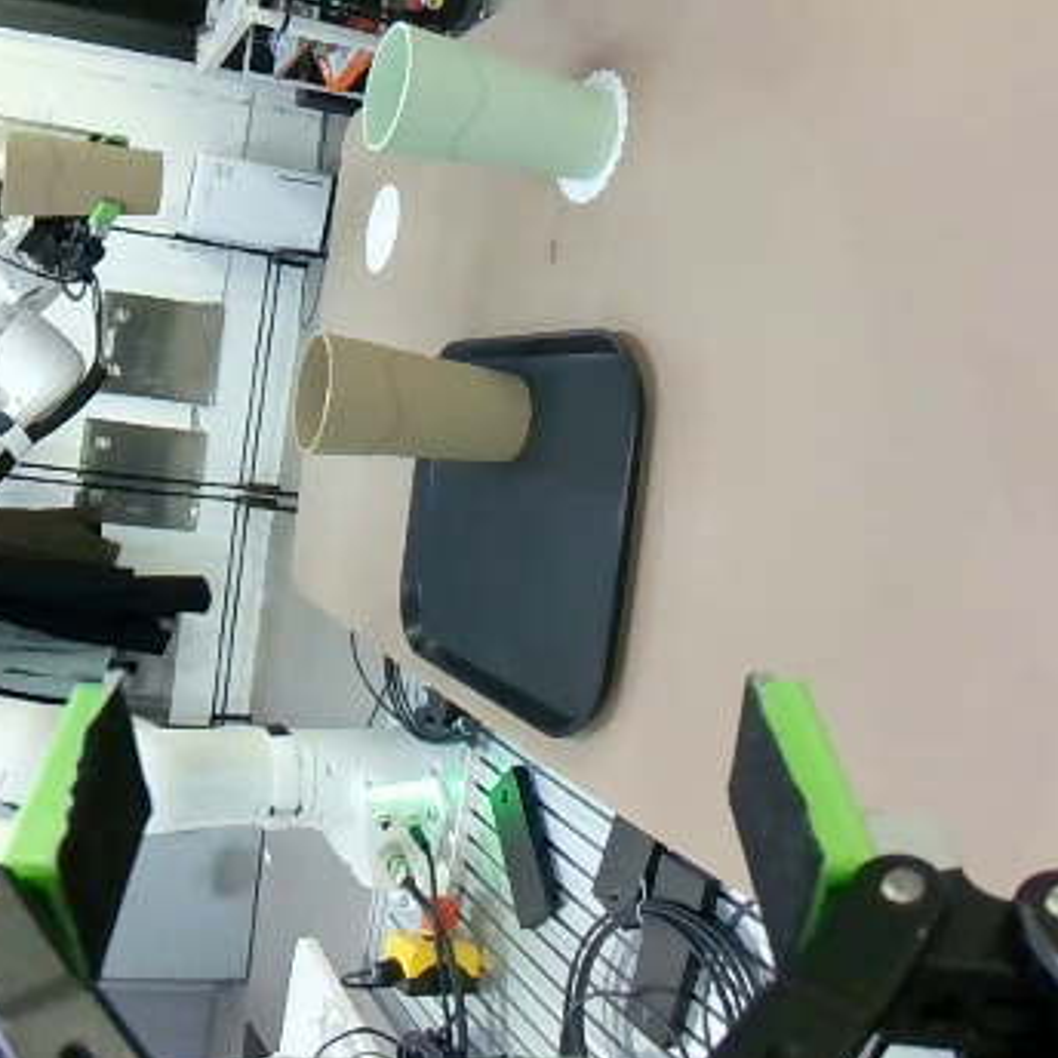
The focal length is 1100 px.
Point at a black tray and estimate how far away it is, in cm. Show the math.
Pixel: (518, 548)
Edges: (501, 703), (543, 336)
Apparent span = √((543 − 501)² + (703 − 336)²) = 369 px
True span ≈ 26.6 cm
Distance from the camera = focal length × true span / apparent span = 1100 × 26.6 / 369 = 79.3 cm
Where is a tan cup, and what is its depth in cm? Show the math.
Pixel: (367, 401)
Edges: (296, 392), (529, 403)
Apparent span = √((529 − 296)² + (403 − 392)²) = 233 px
True span ≈ 17.0 cm
Distance from the camera = focal length × true span / apparent span = 1100 × 17.0 / 233 = 80.3 cm
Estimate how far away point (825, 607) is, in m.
0.490
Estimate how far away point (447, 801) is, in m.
1.137
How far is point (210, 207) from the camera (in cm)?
459.0
